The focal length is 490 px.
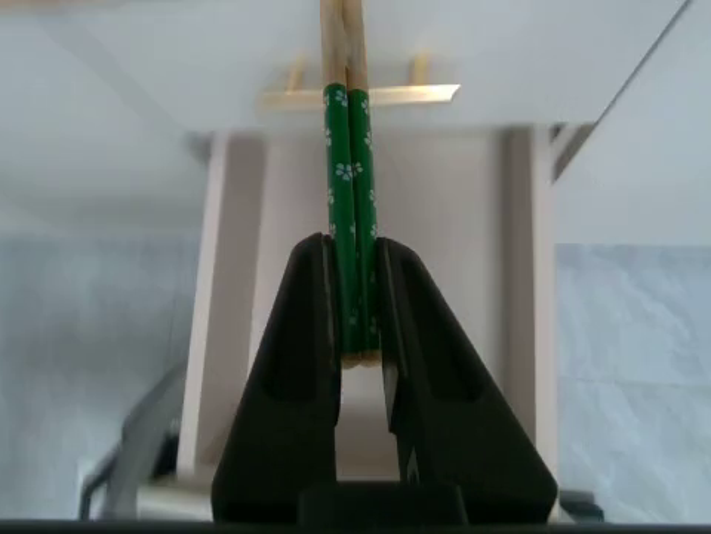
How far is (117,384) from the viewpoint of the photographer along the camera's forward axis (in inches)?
40.75

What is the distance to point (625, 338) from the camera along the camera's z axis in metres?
0.905

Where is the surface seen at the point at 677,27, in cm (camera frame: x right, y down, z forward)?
(19.5, -14.6, 30.9)

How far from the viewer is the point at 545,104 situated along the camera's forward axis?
0.404 m

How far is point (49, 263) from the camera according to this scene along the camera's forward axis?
1.103m

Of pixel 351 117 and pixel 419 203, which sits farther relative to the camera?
pixel 419 203

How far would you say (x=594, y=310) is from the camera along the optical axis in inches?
36.33

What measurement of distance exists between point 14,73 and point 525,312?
0.502 m

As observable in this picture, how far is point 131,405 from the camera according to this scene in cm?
102.5

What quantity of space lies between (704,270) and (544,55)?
765mm

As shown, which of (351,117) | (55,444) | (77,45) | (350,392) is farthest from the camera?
(55,444)

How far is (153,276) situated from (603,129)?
919mm

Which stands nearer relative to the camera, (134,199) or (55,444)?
(134,199)

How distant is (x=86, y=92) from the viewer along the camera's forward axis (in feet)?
1.239

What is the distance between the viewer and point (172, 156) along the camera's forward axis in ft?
1.659

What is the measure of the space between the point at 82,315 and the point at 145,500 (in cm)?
77.3

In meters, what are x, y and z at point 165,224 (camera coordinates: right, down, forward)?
(-0.316, -0.070, 0.781)

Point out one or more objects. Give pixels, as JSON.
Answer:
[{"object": "chopsticks", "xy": [347, 149]}]
